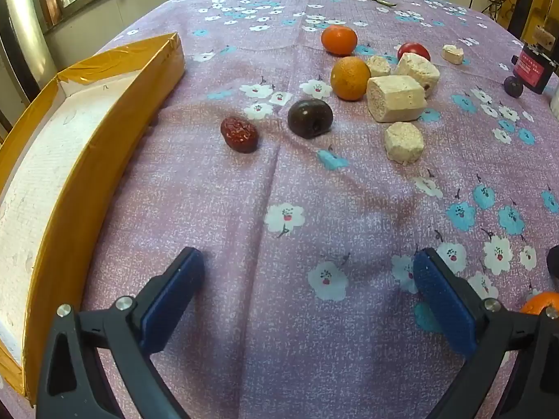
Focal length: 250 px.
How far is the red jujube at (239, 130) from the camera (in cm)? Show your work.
Actual span ≈ 2.1 cm
Edges: (235, 151), (242, 118)
Span in the image = sqrt((242 - 235)^2 + (151 - 118)^2) = 34 px
Distance = focal length * actual span / span in the image = 250 * 2.1 / 34 = 15.4 cm
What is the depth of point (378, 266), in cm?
10.9
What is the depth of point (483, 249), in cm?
11.1
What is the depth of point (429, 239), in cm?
11.6
